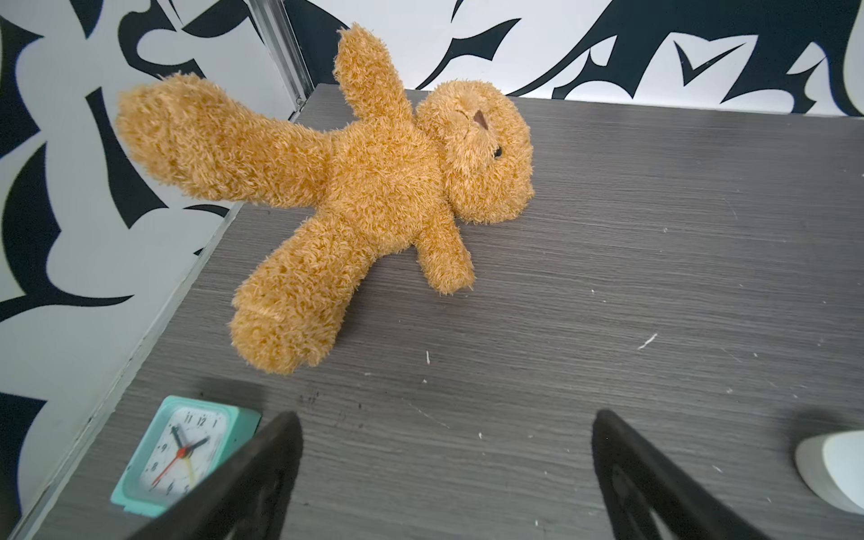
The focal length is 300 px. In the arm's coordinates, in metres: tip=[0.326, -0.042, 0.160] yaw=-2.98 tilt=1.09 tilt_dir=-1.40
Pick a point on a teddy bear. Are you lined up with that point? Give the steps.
Teddy bear: pixel (388, 187)
Where the gripper would land, going straight down: (446, 465)
Gap right in the image ≈ -0.044 m
Gap up in the image ≈ 0.183 m
Image right, in the arm's axes = (cos(yaw), sin(yaw)) = (cos(-2.98), sin(-2.98)) = (-0.987, -0.161)
Image up, in the arm's axes = (-sin(yaw), cos(yaw)) = (0.161, -0.987)
Move = gap right × image right + gap up × image up = -0.044 × (-0.987, -0.161) + 0.183 × (0.161, -0.987) = (0.073, -0.174) m
New position = tip + move = (0.326, -0.042) + (0.073, -0.174) = (0.399, -0.216) m
Distance to move = √(0.073² + (-0.174)²) = 0.189 m
Lined up (within 0.02 m)? 0.189 ≥ 0.02, so no
